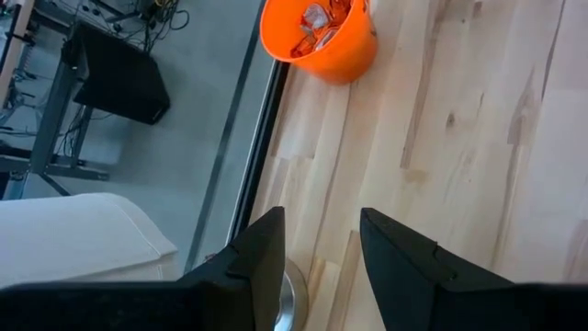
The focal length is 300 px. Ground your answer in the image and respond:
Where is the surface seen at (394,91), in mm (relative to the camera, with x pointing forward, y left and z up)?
(409, -135, 106)

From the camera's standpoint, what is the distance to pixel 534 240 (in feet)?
0.98

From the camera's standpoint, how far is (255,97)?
178.7 centimetres

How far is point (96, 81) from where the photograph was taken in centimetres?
181.0

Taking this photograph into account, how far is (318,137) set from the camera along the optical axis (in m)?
0.47

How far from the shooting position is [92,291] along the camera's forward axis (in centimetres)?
3.5

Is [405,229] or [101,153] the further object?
[101,153]

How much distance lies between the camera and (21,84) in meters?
2.65

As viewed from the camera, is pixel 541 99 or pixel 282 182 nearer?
pixel 541 99

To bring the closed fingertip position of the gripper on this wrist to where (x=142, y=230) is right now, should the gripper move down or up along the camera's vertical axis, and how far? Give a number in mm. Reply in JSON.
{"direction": "down", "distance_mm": 26}

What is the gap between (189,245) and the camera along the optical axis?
190.0 centimetres

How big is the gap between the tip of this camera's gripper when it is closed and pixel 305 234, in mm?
348

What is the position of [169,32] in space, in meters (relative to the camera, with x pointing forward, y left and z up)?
(2.462, 1.059, 1.129)

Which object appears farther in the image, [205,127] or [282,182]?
[205,127]

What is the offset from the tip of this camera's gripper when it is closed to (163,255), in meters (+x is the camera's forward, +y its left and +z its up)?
(0.099, 0.104, -0.042)

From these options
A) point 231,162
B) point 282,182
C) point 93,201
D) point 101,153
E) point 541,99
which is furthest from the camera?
point 101,153

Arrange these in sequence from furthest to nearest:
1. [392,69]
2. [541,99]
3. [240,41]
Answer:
[240,41], [392,69], [541,99]

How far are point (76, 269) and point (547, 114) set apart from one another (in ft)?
1.42

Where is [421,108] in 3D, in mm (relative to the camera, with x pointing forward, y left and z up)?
(384, -162, 78)

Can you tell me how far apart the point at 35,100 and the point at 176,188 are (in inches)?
74.44

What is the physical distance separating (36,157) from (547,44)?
288.5 centimetres

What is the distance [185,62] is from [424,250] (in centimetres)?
249.8

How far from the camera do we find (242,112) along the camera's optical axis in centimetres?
182.7

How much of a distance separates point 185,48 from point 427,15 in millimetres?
2277

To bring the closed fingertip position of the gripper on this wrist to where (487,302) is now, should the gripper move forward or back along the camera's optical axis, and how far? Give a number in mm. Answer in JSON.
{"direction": "back", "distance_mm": 64}

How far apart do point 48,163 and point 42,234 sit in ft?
8.91

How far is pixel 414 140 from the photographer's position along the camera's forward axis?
1.255 ft
